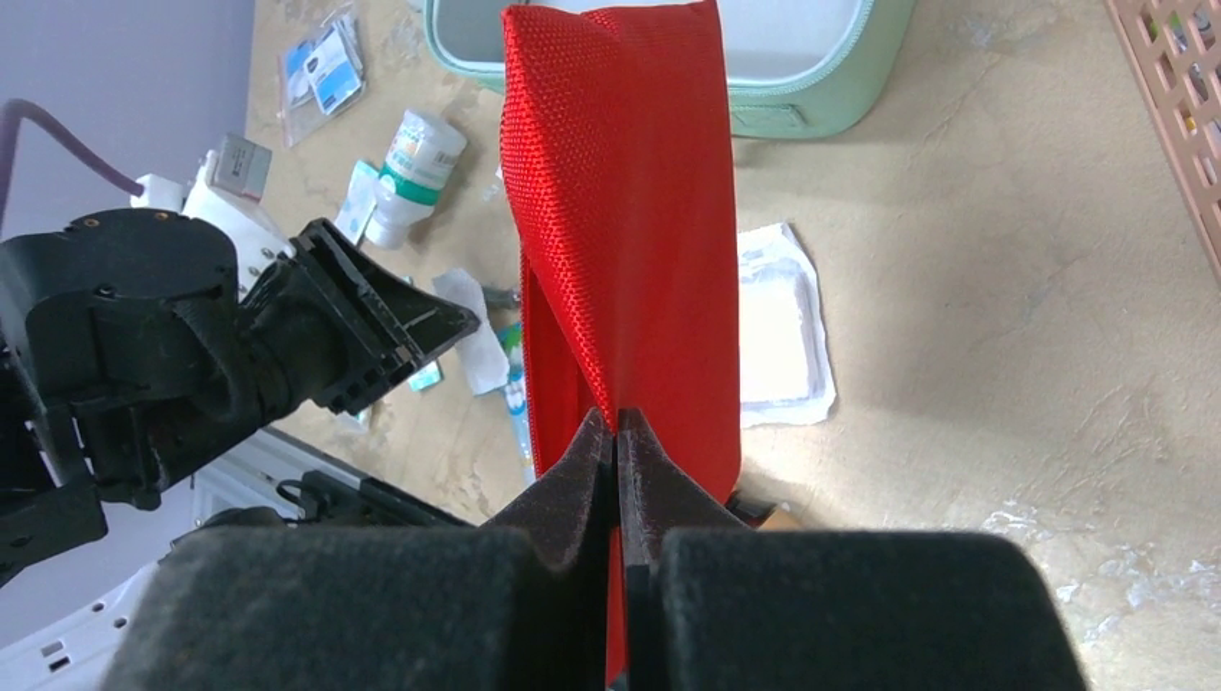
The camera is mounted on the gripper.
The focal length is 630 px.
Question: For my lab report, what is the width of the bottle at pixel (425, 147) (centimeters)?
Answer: 4.2cm

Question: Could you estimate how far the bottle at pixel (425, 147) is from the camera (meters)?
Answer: 0.427m

